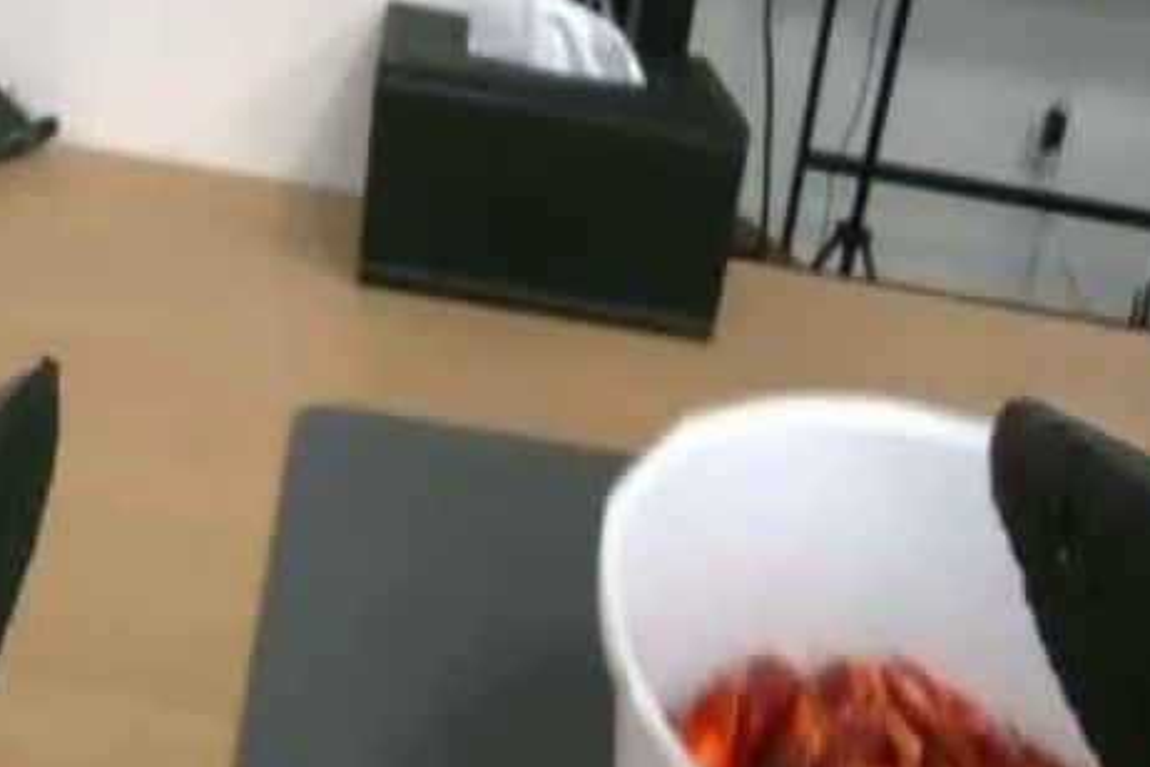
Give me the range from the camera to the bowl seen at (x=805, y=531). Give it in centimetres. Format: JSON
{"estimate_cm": 40.3}

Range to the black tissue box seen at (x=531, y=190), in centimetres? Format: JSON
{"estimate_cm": 65.6}

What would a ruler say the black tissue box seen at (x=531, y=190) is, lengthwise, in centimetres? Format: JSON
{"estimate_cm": 20.0}

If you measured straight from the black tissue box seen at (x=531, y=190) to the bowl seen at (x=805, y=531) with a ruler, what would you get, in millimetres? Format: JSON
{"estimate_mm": 290}

